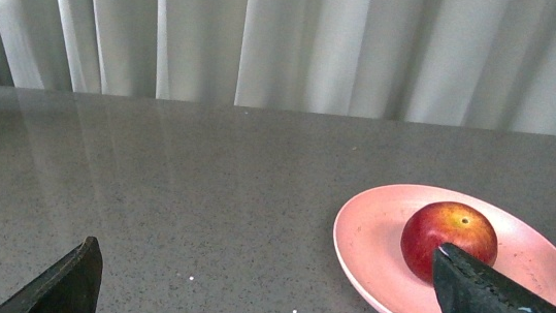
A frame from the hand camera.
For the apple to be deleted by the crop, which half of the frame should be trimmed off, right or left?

right

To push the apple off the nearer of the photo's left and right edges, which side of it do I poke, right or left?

left

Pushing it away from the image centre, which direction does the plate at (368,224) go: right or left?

right

